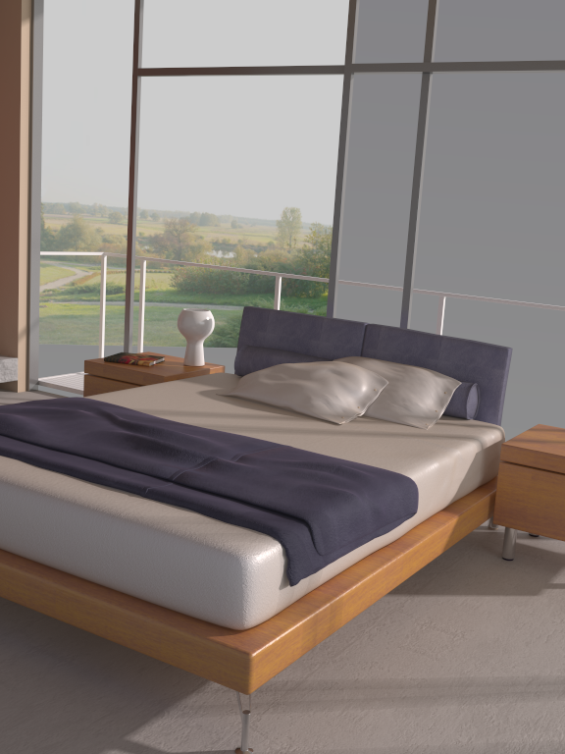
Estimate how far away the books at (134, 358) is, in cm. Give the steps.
Edges: (107, 356), (163, 361)
Physical size ≈ 34.7 cm
Size in pixels = sqrt((163 - 107)^2 + (361 - 356)^2) = 56 px
Focal length ≈ 870 px
Distance from the camera = focal length * physical size / size in pixels = 870 * 34.7 / 56 = 539.1 cm
